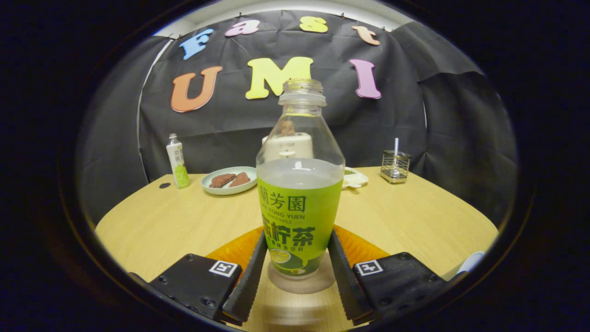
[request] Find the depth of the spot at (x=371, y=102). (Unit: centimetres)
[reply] approx. 65.5cm
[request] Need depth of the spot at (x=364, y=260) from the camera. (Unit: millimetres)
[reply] approx. 72mm
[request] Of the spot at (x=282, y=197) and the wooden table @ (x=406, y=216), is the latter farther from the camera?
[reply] yep
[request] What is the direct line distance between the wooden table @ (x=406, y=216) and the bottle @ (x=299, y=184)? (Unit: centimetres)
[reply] approx. 30.0cm
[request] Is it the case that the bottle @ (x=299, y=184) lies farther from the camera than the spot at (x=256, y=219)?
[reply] nope
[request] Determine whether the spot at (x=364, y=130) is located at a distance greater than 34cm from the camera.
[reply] yep
